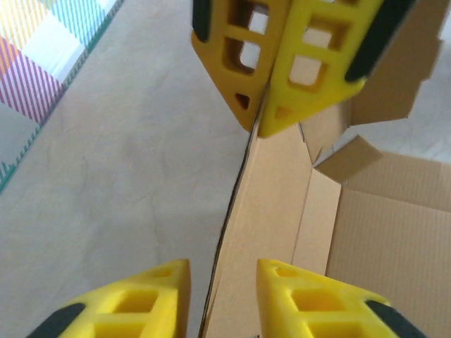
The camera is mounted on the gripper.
The gripper's remaining advance to be level with the box at (361, 218) is 157 mm.
Taken left-right from the claw, the box at (361, 218) is located 139 mm right.
